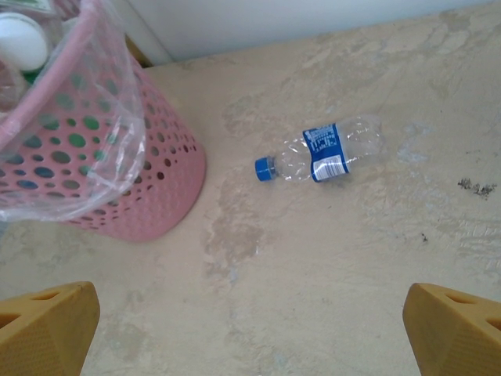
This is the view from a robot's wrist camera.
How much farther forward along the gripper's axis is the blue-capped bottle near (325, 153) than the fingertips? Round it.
~26 centimeters
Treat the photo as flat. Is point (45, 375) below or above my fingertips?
below
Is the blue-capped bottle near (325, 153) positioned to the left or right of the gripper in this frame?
right
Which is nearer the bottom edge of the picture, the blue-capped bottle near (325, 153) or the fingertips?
the fingertips
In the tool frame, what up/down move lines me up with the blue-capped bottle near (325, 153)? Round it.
down 5 centimeters
